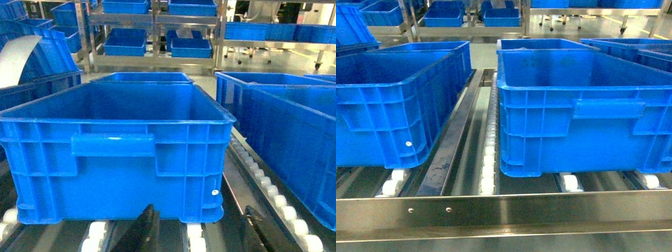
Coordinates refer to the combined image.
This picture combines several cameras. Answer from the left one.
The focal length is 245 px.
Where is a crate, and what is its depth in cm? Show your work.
Position in the image: (111, 156)
Opposite edges: (6, 153), (224, 151)
Span in the image = sqrt((224 - 6)^2 + (153 - 151)^2) = 218 px
True span: about 29.1 cm
Distance from the camera = focal length * true span / span in the image = 245 * 29.1 / 218 = 32.7 cm
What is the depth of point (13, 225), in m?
0.379
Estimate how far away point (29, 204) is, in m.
0.352
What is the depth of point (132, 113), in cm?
72.5
